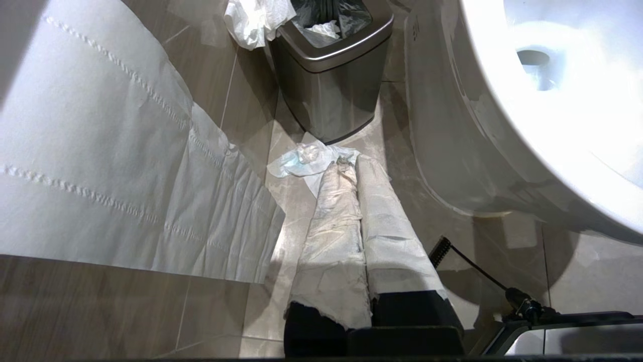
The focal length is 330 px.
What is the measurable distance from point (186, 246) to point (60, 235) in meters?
0.092

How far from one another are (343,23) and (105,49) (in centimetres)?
58.4

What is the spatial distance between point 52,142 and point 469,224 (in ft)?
2.399

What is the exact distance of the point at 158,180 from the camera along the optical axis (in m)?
0.162

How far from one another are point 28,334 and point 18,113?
0.626 feet

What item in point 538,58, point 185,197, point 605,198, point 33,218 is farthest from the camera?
point 538,58

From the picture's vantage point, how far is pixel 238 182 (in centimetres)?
27.9

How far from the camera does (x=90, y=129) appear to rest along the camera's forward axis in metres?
0.120

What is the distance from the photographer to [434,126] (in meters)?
0.623

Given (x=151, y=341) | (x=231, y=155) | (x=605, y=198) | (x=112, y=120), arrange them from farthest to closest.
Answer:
(x=151, y=341)
(x=605, y=198)
(x=231, y=155)
(x=112, y=120)

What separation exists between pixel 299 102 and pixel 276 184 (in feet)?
0.647

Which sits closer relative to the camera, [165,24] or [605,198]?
[605,198]

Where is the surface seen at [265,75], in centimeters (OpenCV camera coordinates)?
(-12.3, -23.8, 71.7)

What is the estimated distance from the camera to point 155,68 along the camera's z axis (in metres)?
0.150

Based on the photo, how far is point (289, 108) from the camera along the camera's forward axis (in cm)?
81.9

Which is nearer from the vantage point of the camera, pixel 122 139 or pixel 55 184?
pixel 55 184

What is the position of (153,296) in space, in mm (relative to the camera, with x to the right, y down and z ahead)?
(-179, 121, 344)

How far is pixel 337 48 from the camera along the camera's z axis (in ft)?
1.702

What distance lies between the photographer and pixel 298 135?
79.6cm

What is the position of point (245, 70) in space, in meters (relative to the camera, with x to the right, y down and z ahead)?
(-0.140, -0.207, 0.596)

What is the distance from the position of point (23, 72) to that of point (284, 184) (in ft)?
2.136

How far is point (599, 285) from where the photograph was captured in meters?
0.651

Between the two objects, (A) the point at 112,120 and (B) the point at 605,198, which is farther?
(B) the point at 605,198
